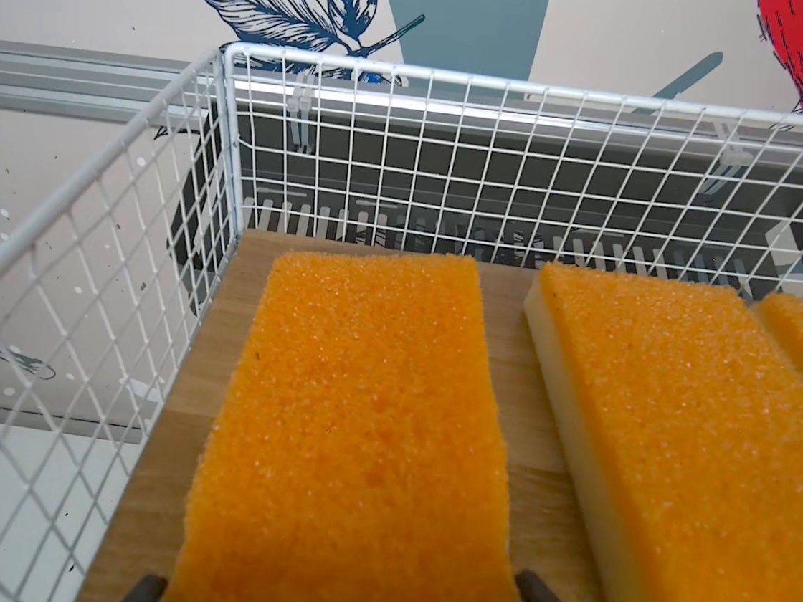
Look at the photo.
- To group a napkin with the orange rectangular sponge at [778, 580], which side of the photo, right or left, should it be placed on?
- Right
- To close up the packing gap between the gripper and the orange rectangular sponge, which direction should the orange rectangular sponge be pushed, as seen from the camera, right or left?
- Left
